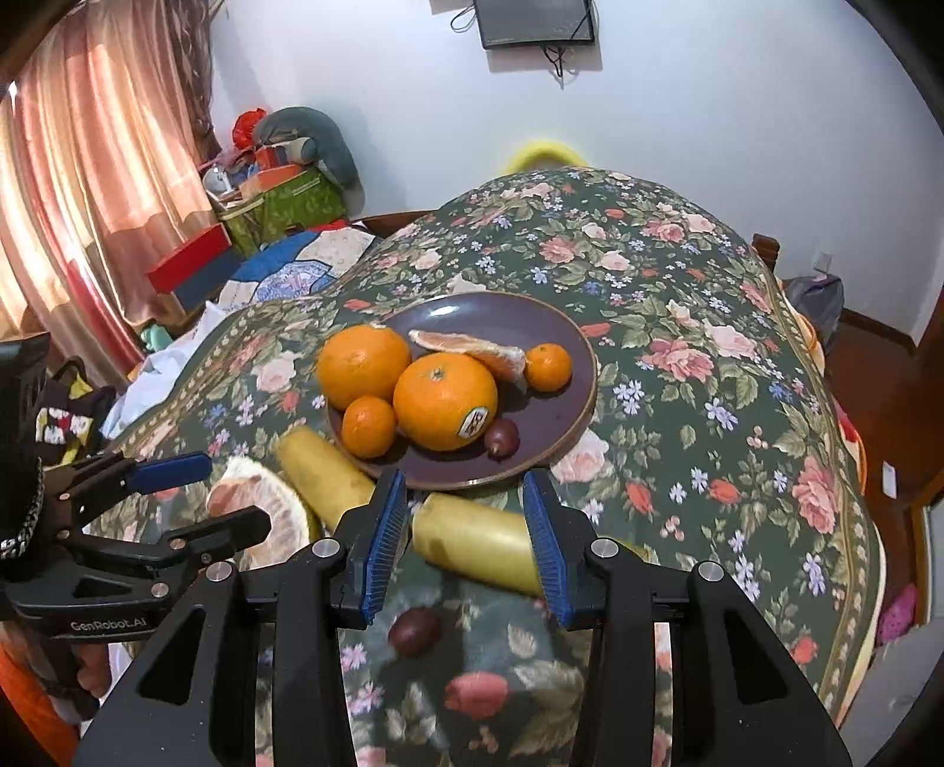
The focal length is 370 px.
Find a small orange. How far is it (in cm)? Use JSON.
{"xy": [548, 360], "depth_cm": 23.0}
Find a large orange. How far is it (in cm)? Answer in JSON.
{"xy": [447, 395], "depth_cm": 19.9}
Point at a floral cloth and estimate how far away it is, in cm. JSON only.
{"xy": [709, 451], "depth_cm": 19.5}
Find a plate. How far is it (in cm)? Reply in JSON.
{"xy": [552, 422], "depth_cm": 22.0}
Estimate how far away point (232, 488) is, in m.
0.206
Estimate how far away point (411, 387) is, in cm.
20.9
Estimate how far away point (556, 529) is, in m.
0.085
